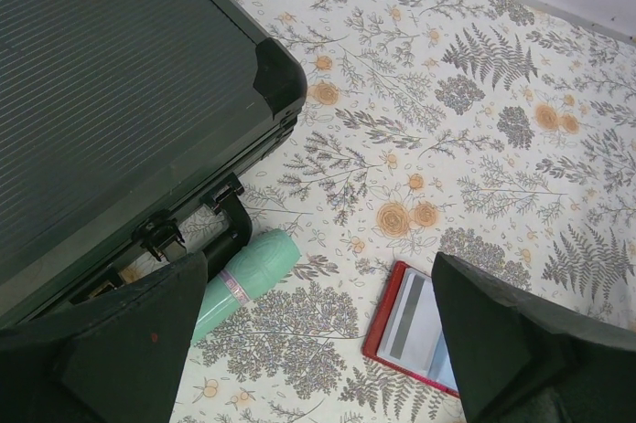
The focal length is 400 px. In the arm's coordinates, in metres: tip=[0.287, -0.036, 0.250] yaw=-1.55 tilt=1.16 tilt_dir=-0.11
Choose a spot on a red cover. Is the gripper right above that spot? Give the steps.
Red cover: at (399, 267)
Where the gripper would land: (254, 297)
Gap right in the image ≈ 0.152 m
Gap up in the image ≈ 0.036 m
Image right, in the arm's axes = (cos(yaw), sin(yaw)) = (cos(-1.55), sin(-1.55)) = (0.021, -1.000)
Image up, in the arm's axes = (-sin(yaw), cos(yaw)) = (1.000, 0.021)
Move = gap right · image right + gap up · image up = 0.152 · (0.021, -1.000) + 0.036 · (1.000, 0.021) = (0.039, -0.151) m
New position = tip + move = (0.287, -0.036) + (0.039, -0.151) = (0.326, -0.187) m
Length of the move = √(0.039² + (-0.151)²) = 0.156 m
Lined up (within 0.02 m)? 0.156 ≥ 0.02, so no
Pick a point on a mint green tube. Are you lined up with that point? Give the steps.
Mint green tube: at (262, 262)
Where the gripper would land: (254, 297)
Gap right in the image ≈ 0.004 m
Gap up in the image ≈ 0.029 m
Image right, in the arm's axes = (cos(yaw), sin(yaw)) = (cos(-1.55), sin(-1.55)) = (0.021, -1.000)
Image up, in the arm's axes = (-sin(yaw), cos(yaw)) = (1.000, 0.021)
Move = gap right · image right + gap up · image up = 0.004 · (0.021, -1.000) + 0.029 · (1.000, 0.021) = (0.029, -0.003) m
New position = tip + move = (0.287, -0.036) + (0.029, -0.003) = (0.316, -0.039) m
Length of the move = √(0.029² + (-0.003)²) = 0.029 m
Lined up (within 0.02 m)? 0.029 ≥ 0.02, so no
